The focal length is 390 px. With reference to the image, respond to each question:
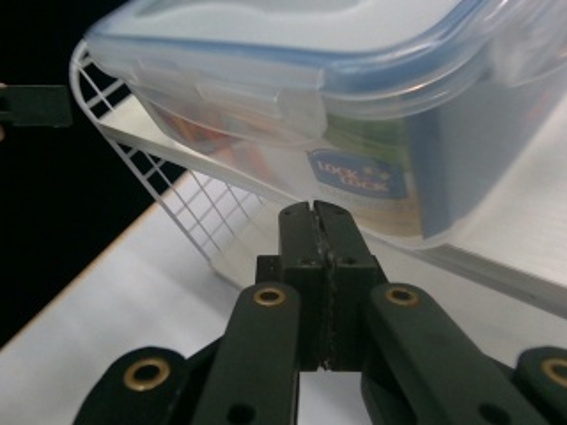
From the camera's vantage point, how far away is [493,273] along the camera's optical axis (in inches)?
4.37

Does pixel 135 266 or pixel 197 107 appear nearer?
pixel 197 107

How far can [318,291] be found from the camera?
0.251 ft

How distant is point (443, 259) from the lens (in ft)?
0.399

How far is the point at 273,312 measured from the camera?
0.215 feet

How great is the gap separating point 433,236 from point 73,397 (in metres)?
0.412

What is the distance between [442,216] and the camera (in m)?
0.115

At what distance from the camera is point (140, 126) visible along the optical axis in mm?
264

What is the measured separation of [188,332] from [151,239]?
0.552 feet

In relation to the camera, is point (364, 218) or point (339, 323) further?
point (364, 218)

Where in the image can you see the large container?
[365,98]

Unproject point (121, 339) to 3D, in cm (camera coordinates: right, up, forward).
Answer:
(-17.6, -13.7, 41.4)

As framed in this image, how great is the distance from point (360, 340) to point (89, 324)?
1.493ft

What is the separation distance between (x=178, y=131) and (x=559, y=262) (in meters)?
0.165

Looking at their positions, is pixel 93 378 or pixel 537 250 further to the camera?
pixel 93 378

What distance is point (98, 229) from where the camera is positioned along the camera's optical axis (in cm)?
82.6

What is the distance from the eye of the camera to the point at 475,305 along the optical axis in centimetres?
28.9

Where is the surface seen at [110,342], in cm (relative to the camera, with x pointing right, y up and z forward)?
(-18.8, -14.2, 41.6)
